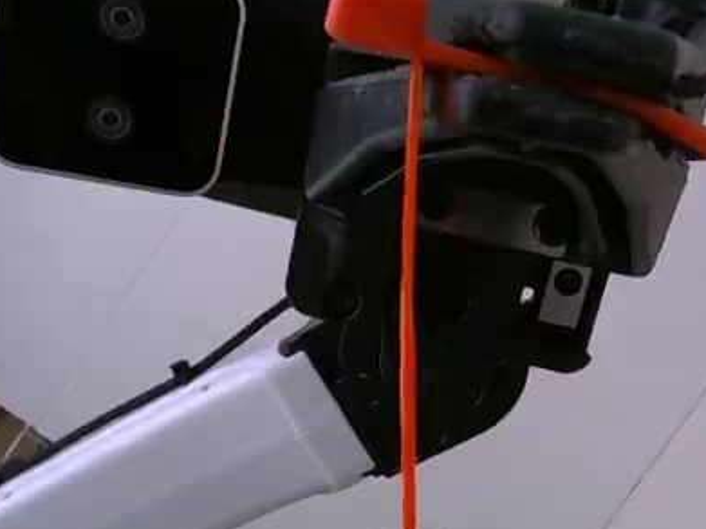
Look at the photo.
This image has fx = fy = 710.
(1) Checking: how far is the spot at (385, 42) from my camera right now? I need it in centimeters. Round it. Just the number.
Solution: 8
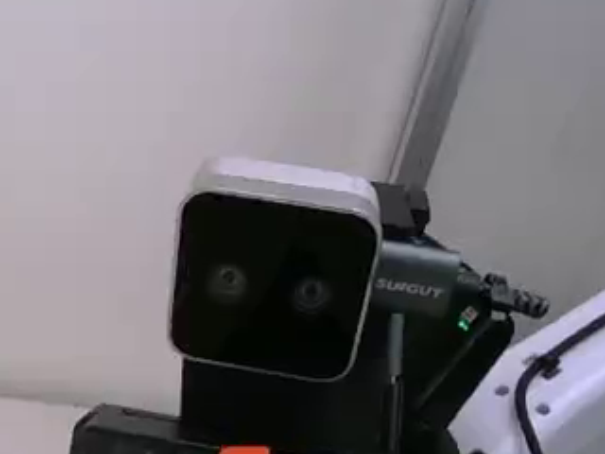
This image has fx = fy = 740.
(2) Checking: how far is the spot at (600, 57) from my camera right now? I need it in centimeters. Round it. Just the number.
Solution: 95
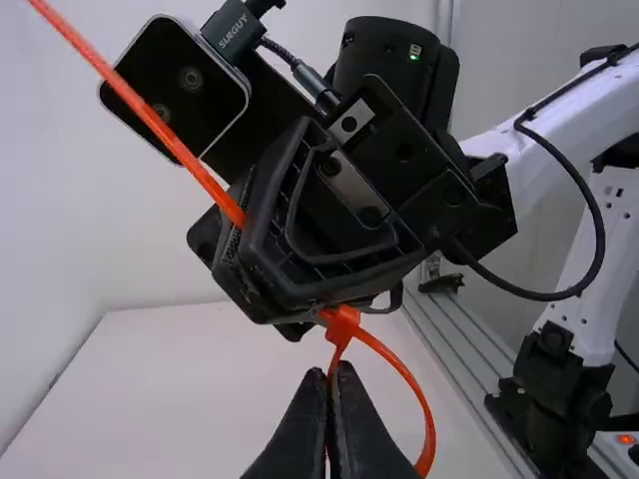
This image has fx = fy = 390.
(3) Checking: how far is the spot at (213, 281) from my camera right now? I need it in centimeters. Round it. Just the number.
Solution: 94
